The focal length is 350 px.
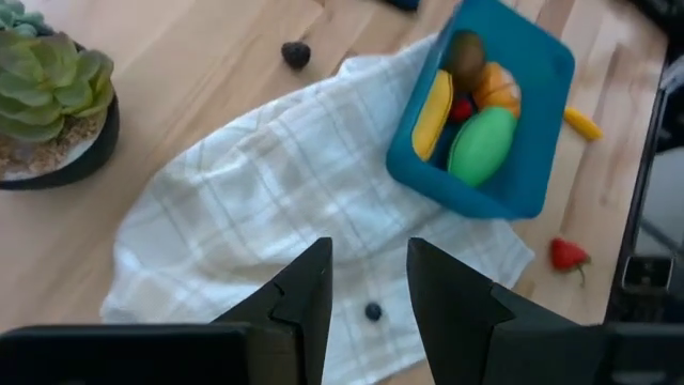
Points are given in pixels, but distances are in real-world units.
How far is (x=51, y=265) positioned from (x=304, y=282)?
250 mm

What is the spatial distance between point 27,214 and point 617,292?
0.567 m

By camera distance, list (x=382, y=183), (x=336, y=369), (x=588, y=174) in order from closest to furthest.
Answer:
1. (x=336, y=369)
2. (x=382, y=183)
3. (x=588, y=174)

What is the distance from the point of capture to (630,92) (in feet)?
1.650

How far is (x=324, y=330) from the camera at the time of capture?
8.8 cm

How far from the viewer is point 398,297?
30.6 cm

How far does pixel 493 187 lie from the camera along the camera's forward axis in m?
0.329

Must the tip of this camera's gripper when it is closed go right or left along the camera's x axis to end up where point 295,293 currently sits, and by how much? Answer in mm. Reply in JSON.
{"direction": "left", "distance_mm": 20}

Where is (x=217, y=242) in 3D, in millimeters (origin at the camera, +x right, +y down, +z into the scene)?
(-90, 33, 244)

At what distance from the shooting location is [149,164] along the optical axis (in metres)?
0.268

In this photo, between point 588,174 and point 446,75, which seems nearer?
point 446,75

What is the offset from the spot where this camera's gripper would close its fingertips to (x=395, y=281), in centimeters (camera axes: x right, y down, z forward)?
(3.6, 5.8, 19.8)

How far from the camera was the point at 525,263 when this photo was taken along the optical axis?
359 millimetres

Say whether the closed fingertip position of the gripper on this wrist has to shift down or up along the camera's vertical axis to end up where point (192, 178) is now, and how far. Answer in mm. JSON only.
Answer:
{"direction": "up", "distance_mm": 32}

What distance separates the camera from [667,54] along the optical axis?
0.559 meters

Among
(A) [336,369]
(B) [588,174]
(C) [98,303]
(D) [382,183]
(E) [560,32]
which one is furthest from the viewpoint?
(E) [560,32]

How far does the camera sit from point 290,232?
0.866ft

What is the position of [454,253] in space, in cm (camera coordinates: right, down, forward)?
(10.6, 5.6, 33.2)

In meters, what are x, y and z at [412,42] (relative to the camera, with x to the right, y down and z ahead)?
(0.075, -0.170, 0.384)

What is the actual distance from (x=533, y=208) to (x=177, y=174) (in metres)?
0.276

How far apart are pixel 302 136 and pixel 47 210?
18.8cm

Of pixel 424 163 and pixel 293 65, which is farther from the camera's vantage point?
pixel 293 65

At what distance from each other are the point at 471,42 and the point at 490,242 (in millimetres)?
194

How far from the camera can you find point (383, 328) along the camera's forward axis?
295 millimetres

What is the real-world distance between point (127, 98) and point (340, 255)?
0.688 ft

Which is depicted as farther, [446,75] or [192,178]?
[446,75]

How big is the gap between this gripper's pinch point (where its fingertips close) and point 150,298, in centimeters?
16.5
